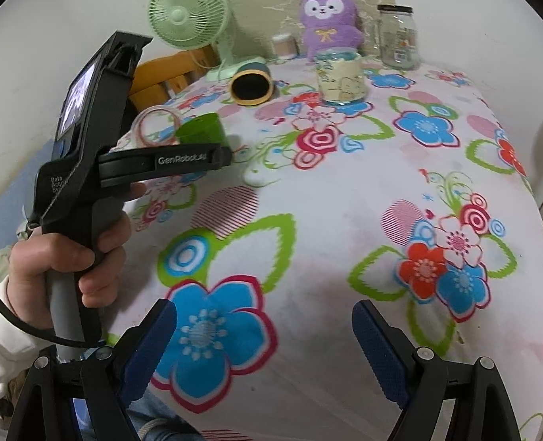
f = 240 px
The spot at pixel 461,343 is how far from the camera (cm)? 8.9
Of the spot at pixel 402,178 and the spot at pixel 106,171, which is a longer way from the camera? spot at pixel 402,178
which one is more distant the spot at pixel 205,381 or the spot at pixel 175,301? spot at pixel 175,301
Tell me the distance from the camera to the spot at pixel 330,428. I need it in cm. 8.2
